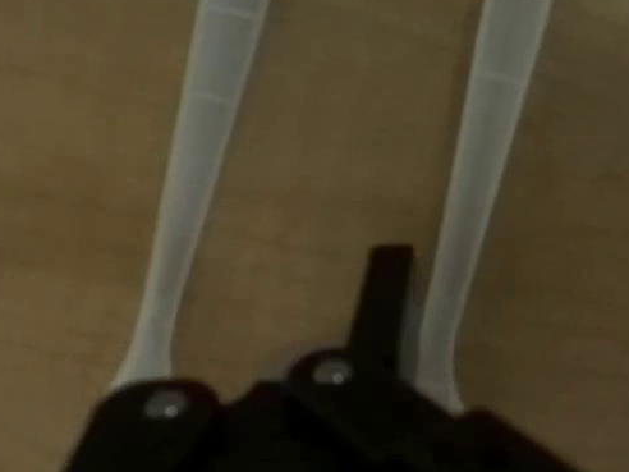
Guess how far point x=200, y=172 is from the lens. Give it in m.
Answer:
0.17
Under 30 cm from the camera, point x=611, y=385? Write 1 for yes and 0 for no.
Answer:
1
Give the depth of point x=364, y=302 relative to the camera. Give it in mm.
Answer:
139
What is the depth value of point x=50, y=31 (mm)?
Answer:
171
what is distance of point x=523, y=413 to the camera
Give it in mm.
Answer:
169
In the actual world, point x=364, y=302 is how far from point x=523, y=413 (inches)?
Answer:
2
